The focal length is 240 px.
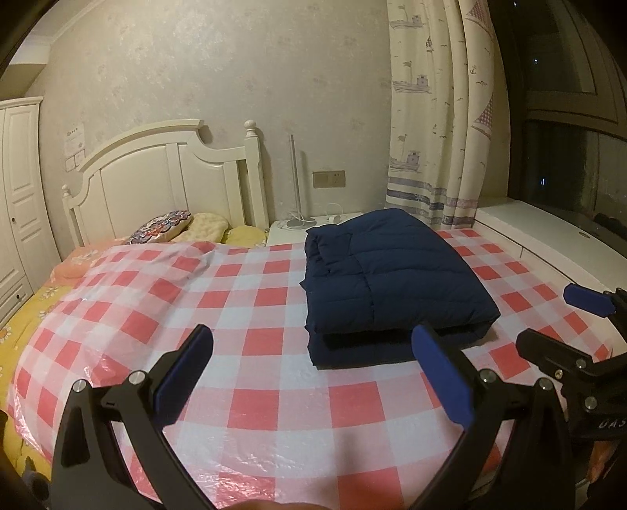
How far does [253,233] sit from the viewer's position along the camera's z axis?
1.124 metres

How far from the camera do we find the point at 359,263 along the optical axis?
12.65 inches

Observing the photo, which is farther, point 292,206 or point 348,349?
point 292,206

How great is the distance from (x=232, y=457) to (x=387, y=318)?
228 millimetres

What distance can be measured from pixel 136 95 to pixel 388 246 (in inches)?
60.97

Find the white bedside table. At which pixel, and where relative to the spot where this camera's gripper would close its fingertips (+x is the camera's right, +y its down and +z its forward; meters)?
(288, 232), offset (-0.110, -0.157, 0.978)

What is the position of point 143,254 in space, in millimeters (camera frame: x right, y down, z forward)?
(-415, -11, 490)

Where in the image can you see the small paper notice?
[75,137]

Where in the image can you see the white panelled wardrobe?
[16, 204]

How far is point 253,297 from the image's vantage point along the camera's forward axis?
424mm

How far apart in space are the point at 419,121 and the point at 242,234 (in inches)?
37.23

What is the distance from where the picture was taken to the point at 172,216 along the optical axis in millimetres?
973

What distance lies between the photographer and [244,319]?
0.371 m

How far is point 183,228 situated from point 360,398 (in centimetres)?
104.1

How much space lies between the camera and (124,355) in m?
0.250

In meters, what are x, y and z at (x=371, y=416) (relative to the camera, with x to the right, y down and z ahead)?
(0.063, 0.168, 0.213)

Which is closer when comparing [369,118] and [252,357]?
[252,357]

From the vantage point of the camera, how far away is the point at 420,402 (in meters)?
0.217

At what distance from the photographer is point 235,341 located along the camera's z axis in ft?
1.076

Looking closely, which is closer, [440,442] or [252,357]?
[440,442]
